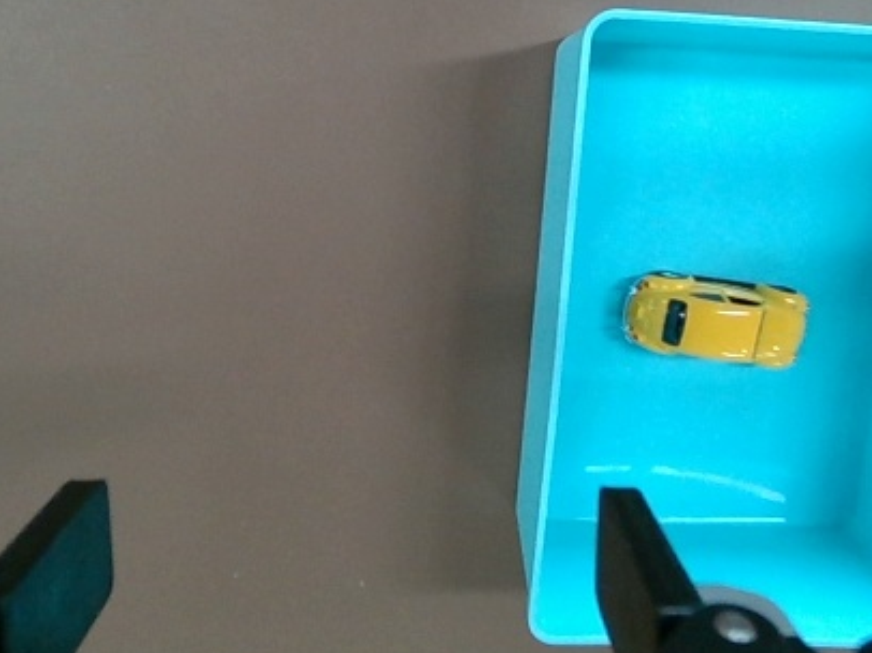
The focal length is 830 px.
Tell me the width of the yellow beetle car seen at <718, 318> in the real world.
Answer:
Roughly 44 mm
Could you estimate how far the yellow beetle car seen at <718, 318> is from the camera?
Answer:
Roughly 465 mm
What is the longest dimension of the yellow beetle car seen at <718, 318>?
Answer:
Roughly 101 mm
